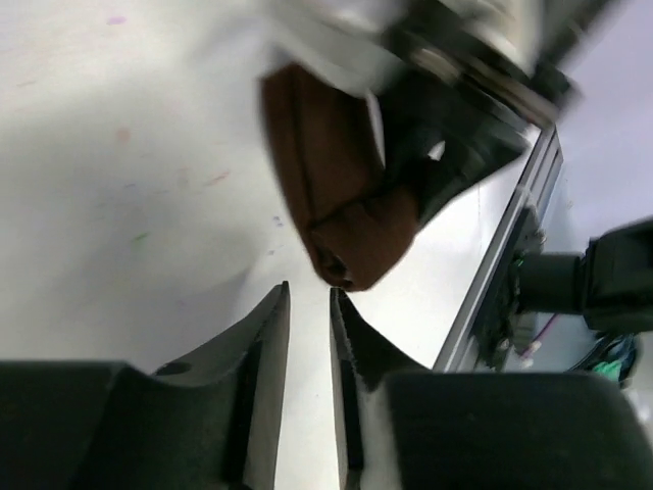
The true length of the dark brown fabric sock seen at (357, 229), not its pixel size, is 114 millimeters.
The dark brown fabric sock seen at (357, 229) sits 206 millimeters from the camera.
